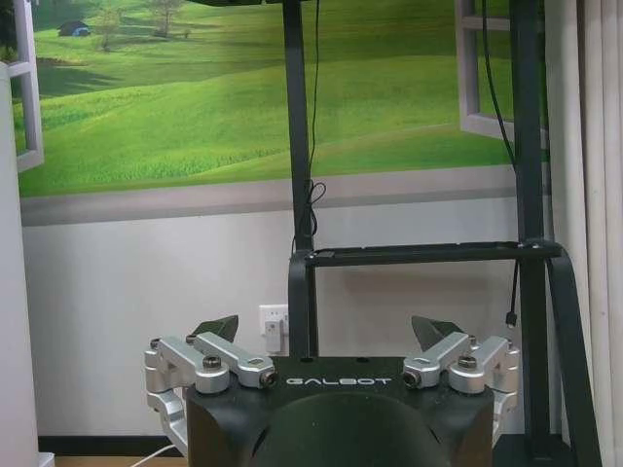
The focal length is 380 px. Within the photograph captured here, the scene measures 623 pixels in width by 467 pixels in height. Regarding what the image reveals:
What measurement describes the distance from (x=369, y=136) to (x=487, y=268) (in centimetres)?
45.8

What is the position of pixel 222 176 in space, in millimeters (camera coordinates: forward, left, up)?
(1031, 228, 163)

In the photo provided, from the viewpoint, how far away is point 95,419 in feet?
3.595

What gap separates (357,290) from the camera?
1.014 meters

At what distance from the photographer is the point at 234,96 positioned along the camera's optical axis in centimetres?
101.9

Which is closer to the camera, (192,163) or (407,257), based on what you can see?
(407,257)

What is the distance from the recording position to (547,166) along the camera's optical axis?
94.2cm

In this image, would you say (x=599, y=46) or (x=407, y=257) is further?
(x=599, y=46)

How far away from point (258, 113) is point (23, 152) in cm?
68.2

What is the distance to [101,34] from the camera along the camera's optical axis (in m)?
1.043

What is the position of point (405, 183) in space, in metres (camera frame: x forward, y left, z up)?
(0.990, -0.256, 0.139)

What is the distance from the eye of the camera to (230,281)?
3.419 ft

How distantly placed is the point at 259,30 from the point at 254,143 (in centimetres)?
29.8

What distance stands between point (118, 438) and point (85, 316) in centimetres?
36.2

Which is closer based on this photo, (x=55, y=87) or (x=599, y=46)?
(x=599, y=46)

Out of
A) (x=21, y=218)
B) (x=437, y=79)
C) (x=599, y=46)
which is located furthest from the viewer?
(x=21, y=218)

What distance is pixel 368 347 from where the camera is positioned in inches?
40.09

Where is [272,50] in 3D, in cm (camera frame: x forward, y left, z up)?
(100.4, 9.2, 49.4)

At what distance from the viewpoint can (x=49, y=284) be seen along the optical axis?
108.8 cm

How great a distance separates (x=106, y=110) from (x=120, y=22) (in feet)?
0.792

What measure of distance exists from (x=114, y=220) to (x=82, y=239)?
112mm

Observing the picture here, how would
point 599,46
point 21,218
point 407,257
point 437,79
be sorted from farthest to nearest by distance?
point 21,218 → point 437,79 → point 599,46 → point 407,257

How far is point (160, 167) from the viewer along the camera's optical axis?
3.427ft
